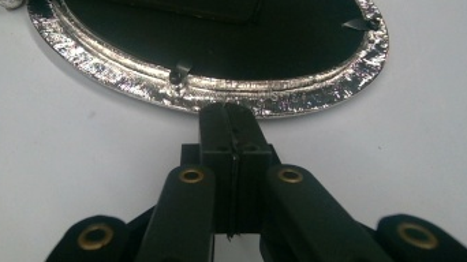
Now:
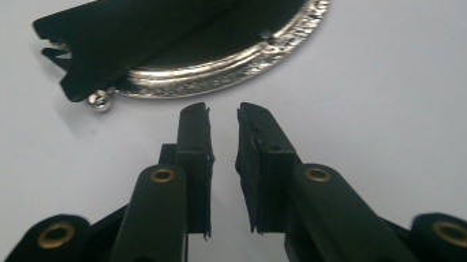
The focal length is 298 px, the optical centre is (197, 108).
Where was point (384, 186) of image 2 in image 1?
[444, 177]
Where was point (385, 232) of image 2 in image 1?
on the gripper
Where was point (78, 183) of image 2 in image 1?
[75, 182]
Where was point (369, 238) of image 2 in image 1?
on the gripper
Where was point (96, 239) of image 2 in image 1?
on the gripper
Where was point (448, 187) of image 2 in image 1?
out of view
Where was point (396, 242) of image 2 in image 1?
on the gripper
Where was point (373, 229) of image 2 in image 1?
on the gripper
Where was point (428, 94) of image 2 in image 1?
out of view
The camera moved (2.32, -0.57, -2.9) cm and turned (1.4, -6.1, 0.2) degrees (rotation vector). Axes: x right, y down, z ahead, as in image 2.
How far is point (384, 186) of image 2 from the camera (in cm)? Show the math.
Match in image 1: (444, 177)
Lens distortion: small
With the camera's turn undone = (444, 177) rotated by (-1.4, 6.1, -0.2) degrees = (505, 191)
Parallax in x = 505 - 384 = 121 px
Pixels from centre = 505 - 197 = 308 px
Depth = (focal length × move right - pixels from centre × move ahead) / parallax = (298 × 2.32 - 308 × (-2.9)) / 121 = (691.36 - (-893.2)) / 121 = 1584.56 / 121 = 13.1 cm
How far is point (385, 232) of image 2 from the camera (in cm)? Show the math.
Match in image 1: it moves with the camera, so can't triangulate
Depth ≈ 5.0 cm
